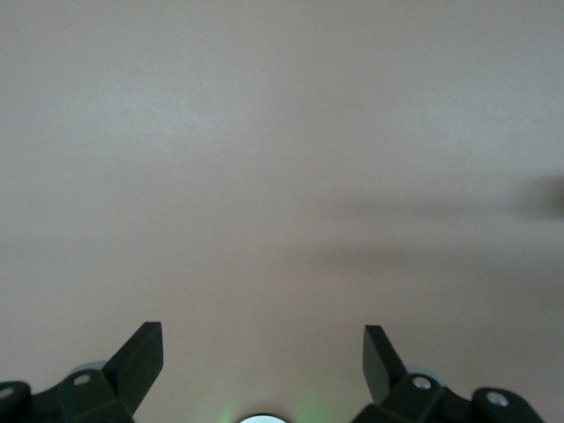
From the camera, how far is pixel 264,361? ~669 mm
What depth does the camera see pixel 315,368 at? ~674 mm
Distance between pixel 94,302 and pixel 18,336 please ~163 mm
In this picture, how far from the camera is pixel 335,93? ~583 mm
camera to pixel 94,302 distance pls ~639 mm
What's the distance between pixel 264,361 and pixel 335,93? ~518 mm
